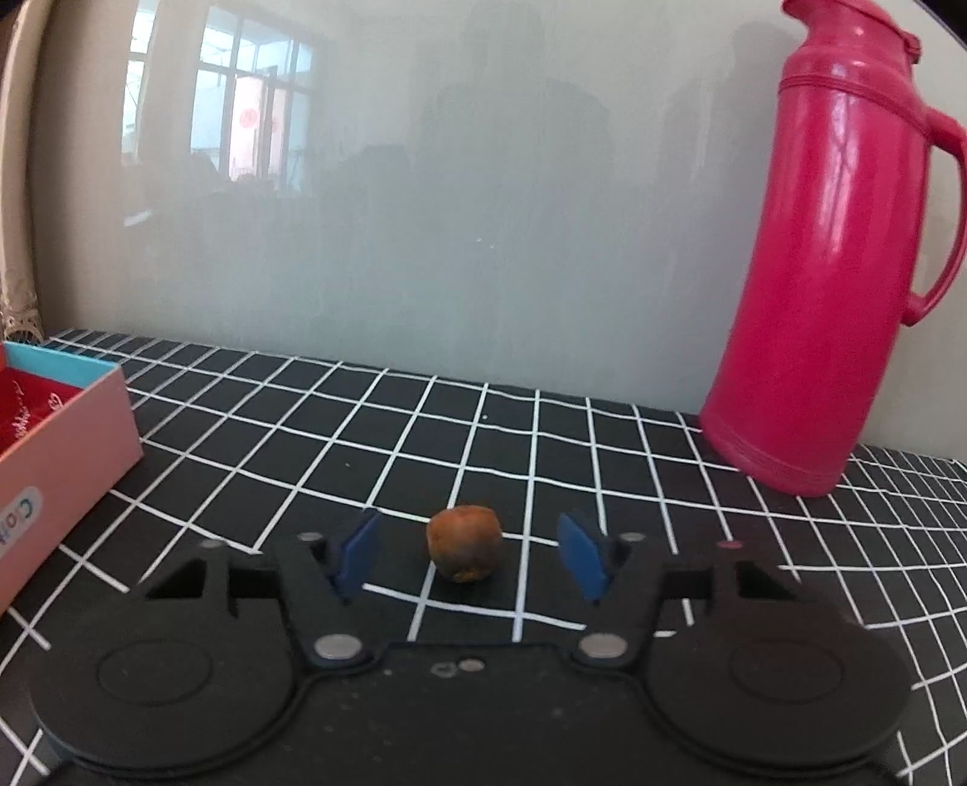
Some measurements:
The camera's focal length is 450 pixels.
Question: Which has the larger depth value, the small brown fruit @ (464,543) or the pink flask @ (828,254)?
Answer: the pink flask

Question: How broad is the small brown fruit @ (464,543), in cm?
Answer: 3 centimeters

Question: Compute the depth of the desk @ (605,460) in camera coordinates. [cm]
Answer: 27 centimeters

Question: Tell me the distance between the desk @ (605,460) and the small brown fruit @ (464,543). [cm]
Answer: 13 centimeters

